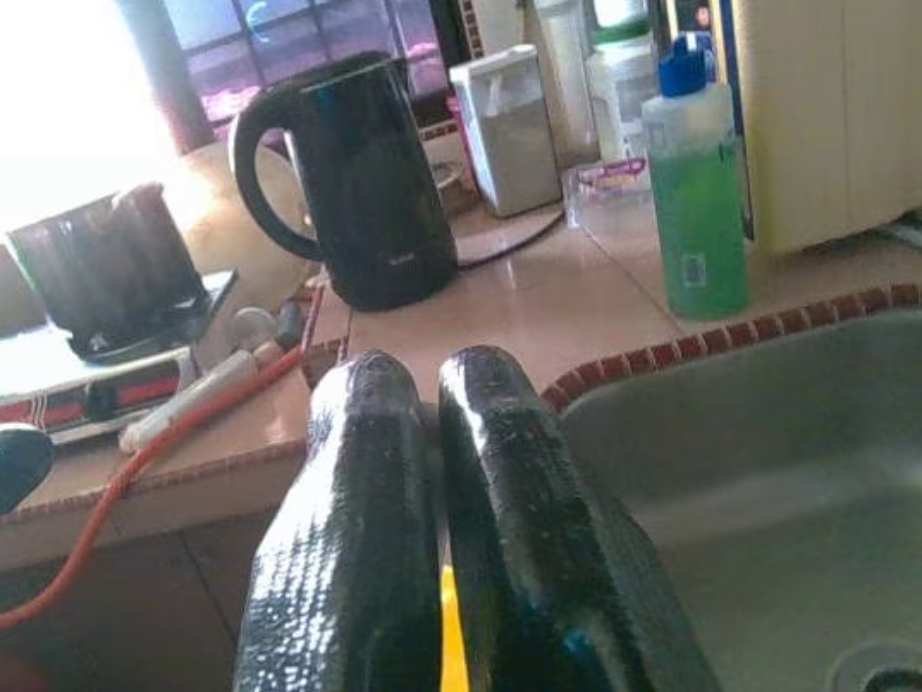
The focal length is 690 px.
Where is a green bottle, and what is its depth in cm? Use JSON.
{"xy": [690, 119], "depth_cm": 47.1}
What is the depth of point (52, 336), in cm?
102.9
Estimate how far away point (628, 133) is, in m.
0.793
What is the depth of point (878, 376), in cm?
49.6
